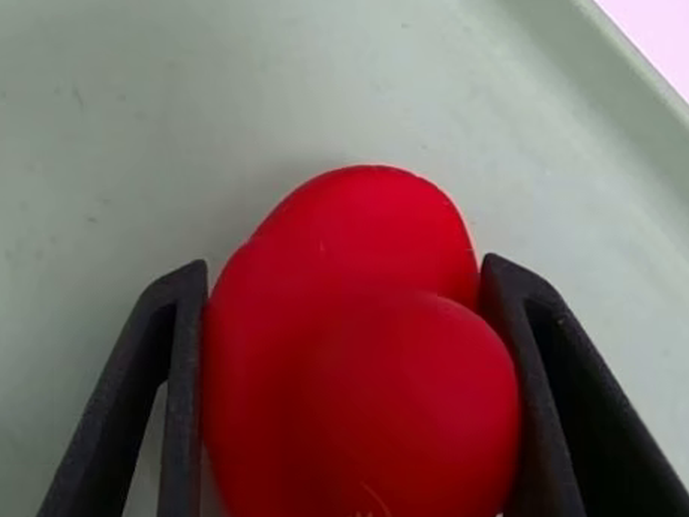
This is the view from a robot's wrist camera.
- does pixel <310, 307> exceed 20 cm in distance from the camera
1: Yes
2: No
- 2
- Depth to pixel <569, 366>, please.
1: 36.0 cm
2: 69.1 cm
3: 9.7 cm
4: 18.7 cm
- 3
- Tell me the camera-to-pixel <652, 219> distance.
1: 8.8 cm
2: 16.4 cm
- 2
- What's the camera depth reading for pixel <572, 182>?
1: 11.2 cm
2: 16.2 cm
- 2
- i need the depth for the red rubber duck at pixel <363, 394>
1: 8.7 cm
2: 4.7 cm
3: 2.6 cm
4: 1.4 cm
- 1
